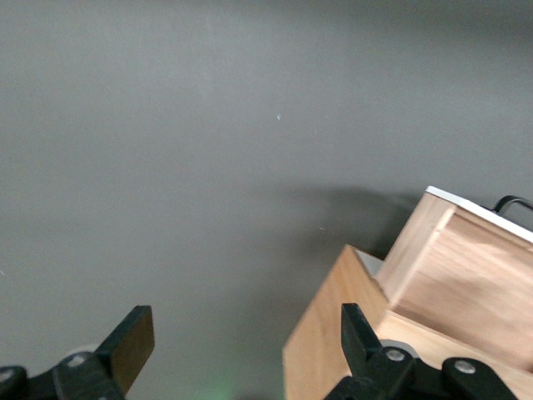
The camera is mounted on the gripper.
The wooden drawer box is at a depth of 45.4 cm.
